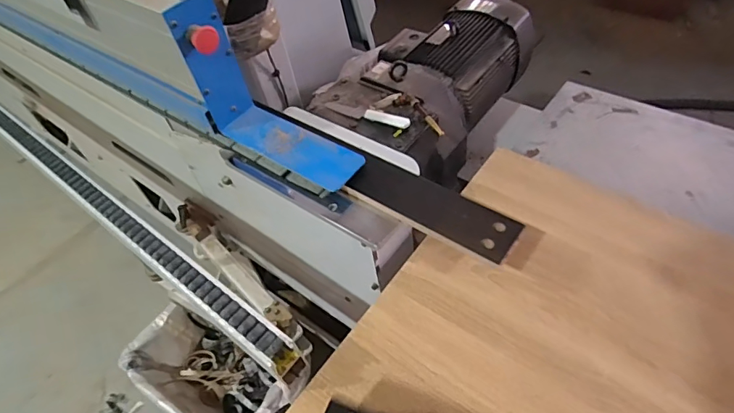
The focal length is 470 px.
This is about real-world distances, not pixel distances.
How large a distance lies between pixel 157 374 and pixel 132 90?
2.575 feet

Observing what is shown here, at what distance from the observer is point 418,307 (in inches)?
27.56

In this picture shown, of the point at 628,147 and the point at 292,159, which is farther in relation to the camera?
the point at 628,147

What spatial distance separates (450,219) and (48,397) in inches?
55.44

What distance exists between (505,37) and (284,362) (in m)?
0.84

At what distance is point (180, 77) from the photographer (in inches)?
29.05

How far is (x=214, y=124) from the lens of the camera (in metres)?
0.77

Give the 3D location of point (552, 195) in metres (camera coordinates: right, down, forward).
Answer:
(0.321, -0.019, 0.812)

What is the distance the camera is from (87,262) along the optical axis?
1.51 m

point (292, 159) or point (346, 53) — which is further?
point (346, 53)

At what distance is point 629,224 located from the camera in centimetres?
75.1

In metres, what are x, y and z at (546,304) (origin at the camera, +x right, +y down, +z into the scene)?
(0.259, 0.142, 0.677)

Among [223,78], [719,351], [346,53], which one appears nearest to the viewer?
[719,351]

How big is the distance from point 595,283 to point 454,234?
0.24 metres

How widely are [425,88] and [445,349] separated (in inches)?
19.47

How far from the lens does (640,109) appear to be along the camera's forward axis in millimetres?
927

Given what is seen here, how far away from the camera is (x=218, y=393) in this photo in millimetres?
1334

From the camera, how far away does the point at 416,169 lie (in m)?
0.75

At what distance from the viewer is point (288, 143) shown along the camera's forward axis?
0.76 meters

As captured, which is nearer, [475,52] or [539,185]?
[539,185]

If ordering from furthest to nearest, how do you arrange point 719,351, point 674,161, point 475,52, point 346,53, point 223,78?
point 346,53, point 475,52, point 674,161, point 223,78, point 719,351

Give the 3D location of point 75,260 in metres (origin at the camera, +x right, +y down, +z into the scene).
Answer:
(-0.965, 0.179, 1.554)

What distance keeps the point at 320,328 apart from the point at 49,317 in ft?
2.82
